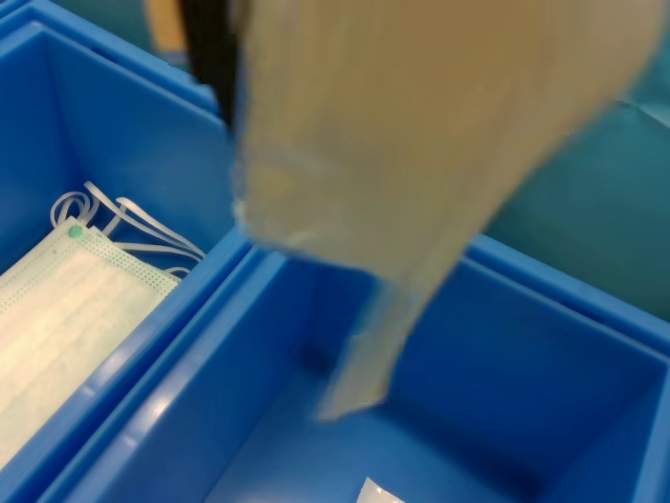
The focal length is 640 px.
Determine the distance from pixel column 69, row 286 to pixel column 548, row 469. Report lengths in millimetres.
The distance is about 253 mm.
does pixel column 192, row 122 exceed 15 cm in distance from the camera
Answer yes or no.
yes
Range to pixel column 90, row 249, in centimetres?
I'd say 35.5 cm.
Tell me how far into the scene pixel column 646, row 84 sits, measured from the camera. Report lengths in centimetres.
Around 35.9 cm.
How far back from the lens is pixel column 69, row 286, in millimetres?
About 340 mm.
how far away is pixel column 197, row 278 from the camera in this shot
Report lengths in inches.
Somewhere near 8.8 in.
